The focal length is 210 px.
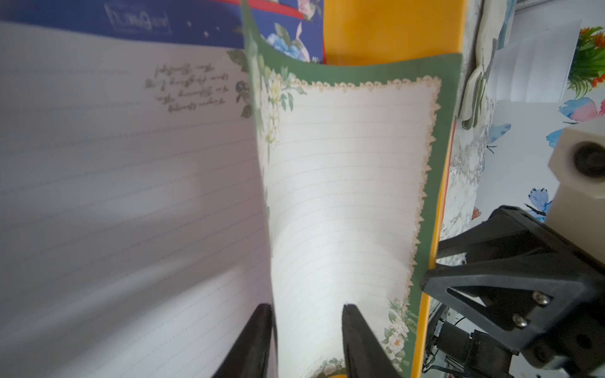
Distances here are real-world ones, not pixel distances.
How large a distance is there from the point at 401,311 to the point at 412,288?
0.017 metres

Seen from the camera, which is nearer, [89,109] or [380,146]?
[89,109]

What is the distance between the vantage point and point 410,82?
0.099 m

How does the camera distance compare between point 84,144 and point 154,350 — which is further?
point 154,350

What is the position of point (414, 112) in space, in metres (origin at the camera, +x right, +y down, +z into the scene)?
(0.053, -0.036, 0.103)

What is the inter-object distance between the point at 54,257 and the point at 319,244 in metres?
0.107

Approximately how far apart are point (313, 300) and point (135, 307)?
0.291 feet

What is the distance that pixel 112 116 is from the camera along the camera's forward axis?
0.069 metres

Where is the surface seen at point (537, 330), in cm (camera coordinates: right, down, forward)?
(12.5, 6.9, 11.4)

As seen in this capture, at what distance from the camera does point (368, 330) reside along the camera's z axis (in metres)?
0.076

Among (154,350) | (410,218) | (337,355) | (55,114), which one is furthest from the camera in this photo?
(337,355)

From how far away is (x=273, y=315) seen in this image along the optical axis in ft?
0.337

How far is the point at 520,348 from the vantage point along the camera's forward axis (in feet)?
0.395

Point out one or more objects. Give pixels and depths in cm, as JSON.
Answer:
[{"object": "green-bordered sheet", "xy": [344, 180], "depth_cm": 12.1}]

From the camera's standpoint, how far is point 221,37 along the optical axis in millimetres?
88

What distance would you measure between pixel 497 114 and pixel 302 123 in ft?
2.635

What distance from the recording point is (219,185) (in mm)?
98

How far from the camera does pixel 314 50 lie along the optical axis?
11.7 centimetres
